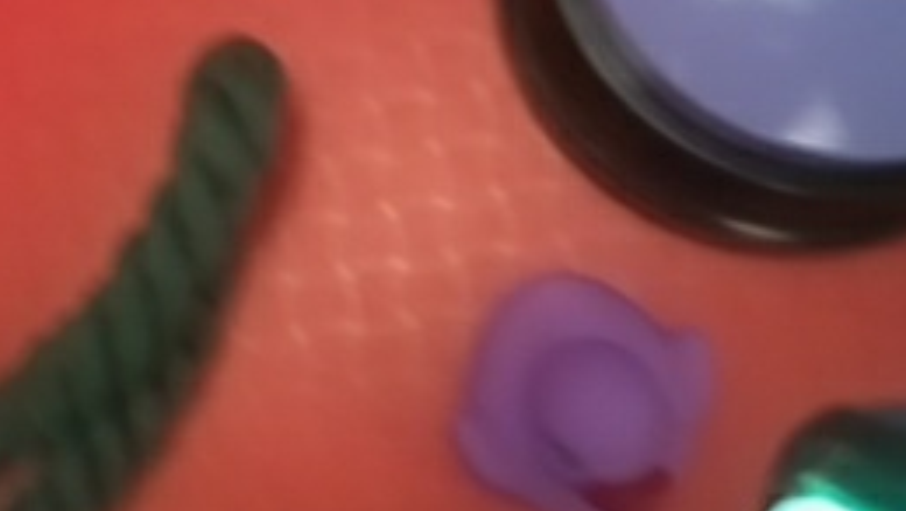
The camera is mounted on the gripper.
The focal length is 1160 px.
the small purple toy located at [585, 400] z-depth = 0.148 m
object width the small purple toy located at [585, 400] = 0.031 m
